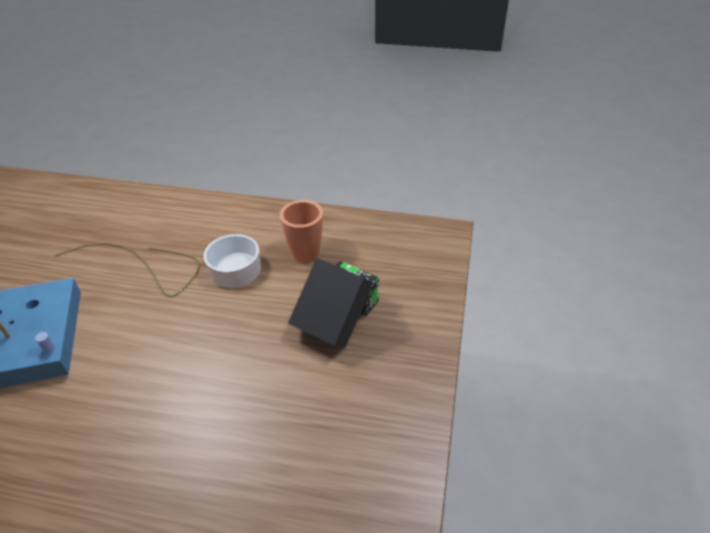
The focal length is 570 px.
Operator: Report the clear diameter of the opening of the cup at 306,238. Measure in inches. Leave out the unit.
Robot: 2
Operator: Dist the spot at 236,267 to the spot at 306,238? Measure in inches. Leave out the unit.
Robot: 5
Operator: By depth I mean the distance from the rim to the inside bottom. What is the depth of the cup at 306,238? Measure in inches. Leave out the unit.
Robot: 3
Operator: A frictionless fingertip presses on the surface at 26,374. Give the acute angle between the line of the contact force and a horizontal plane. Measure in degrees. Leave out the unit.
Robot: 0
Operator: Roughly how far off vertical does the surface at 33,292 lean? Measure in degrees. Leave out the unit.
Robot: 90
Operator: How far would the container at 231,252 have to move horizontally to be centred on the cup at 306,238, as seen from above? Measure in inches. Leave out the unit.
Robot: 4
